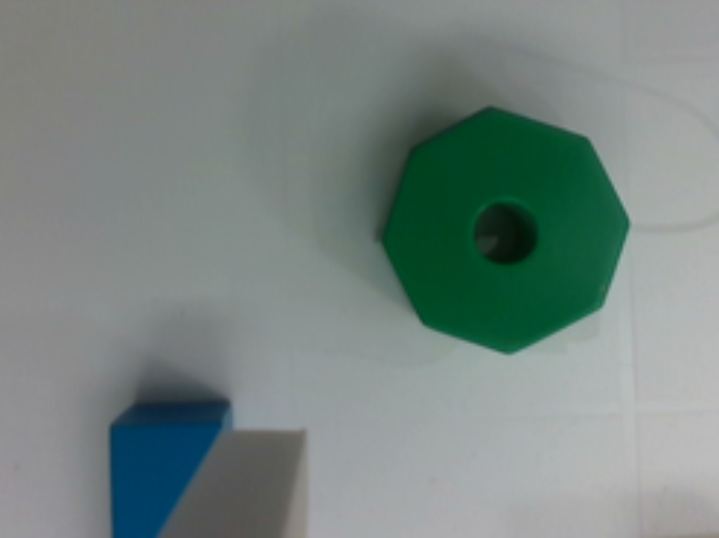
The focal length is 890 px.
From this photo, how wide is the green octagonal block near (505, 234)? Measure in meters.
0.058 m

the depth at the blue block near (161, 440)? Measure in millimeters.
232 mm

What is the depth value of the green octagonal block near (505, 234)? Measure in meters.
0.247 m

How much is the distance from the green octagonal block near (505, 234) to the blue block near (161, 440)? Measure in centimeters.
10.7 cm

